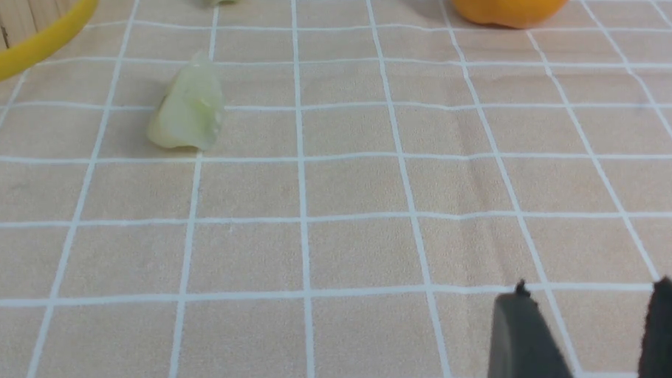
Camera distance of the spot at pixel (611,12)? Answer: 440 mm.
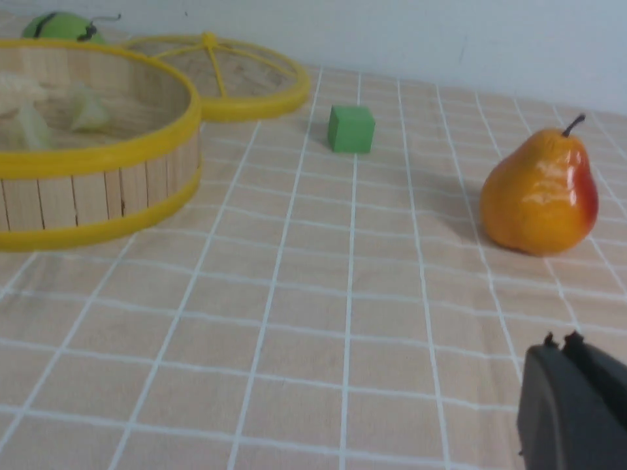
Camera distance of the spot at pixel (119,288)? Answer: 351 mm.
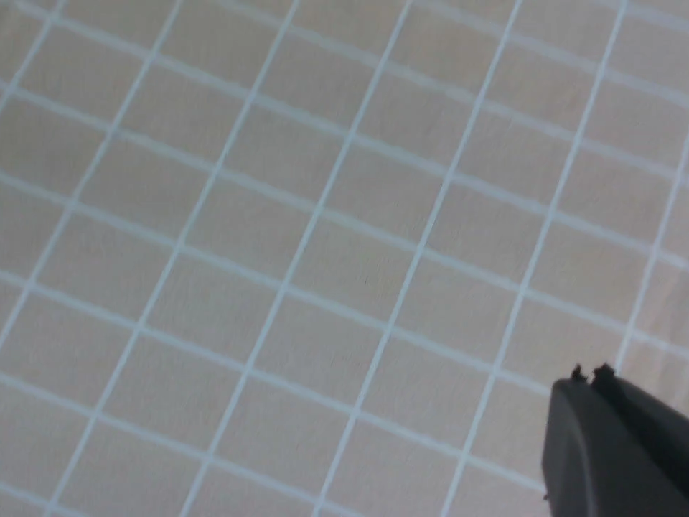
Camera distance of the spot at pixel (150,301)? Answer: 273 mm.
